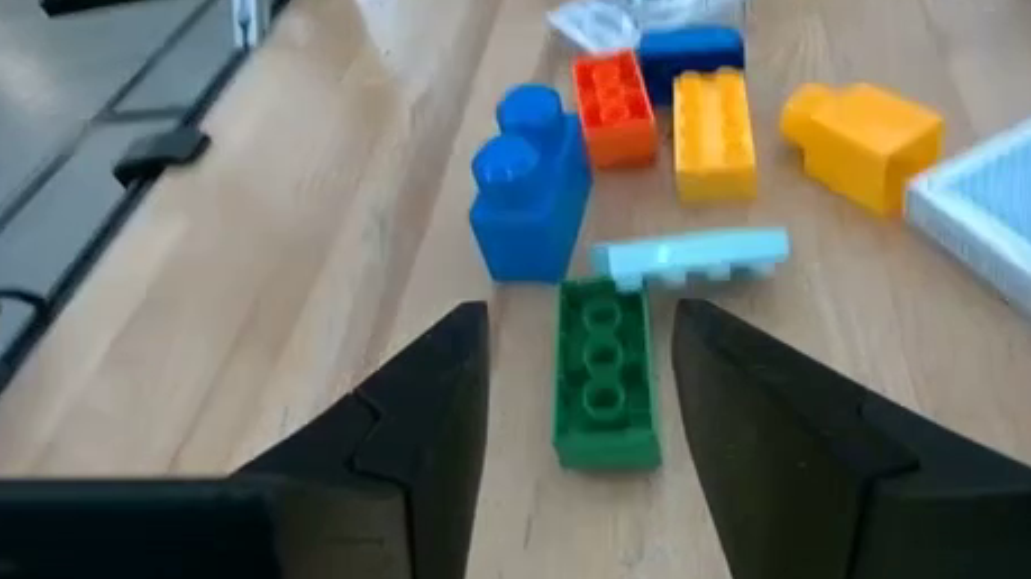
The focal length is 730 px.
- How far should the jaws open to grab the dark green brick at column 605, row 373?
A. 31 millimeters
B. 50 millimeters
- A
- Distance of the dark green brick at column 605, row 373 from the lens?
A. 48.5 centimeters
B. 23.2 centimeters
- B
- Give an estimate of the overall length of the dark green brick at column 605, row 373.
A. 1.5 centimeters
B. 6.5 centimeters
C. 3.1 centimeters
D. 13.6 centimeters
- B
